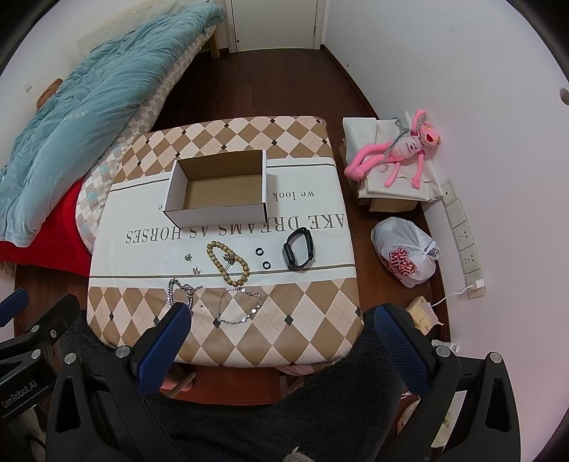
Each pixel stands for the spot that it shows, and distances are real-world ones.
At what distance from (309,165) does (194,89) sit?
1.52 meters

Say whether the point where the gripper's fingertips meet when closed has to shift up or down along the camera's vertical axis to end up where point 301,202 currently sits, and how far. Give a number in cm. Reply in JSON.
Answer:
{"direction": "up", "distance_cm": 11.2}

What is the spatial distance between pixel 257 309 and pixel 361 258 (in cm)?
62.3

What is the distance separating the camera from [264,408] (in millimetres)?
292

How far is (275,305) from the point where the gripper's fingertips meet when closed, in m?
0.23

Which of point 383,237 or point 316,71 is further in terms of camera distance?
point 316,71

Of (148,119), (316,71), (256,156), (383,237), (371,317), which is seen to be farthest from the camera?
(316,71)

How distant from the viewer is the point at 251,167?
424mm

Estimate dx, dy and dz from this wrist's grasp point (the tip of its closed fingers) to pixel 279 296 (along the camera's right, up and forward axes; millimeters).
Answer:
(-7, -54, 229)

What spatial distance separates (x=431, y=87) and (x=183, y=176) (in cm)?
94.2

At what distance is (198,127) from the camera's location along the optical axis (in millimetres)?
504

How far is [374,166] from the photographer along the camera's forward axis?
75.9 cm

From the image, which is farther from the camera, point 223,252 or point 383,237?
point 383,237

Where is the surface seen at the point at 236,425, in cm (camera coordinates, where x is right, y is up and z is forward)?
(-7.3, -29.0, 25.0)

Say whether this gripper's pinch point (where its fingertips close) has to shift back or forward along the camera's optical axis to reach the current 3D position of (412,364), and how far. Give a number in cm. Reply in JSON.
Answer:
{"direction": "back", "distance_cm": 6.4}

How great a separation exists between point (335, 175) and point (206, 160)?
10.68 inches

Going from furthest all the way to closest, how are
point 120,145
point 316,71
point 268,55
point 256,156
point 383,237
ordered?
point 268,55 → point 316,71 → point 383,237 → point 120,145 → point 256,156

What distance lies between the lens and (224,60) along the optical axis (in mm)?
1505

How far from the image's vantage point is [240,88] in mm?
1280

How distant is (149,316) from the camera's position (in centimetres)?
33.6

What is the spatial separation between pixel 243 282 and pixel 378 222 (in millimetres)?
750

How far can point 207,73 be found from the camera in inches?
55.01

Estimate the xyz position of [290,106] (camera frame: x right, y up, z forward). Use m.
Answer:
(0.051, 0.853, 1.194)

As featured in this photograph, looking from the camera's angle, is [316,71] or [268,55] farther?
[268,55]

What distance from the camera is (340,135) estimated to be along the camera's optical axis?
3.627 ft

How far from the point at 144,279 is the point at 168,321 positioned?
35.0 cm

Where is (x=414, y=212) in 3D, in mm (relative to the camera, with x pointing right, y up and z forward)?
(600, 132, 864)
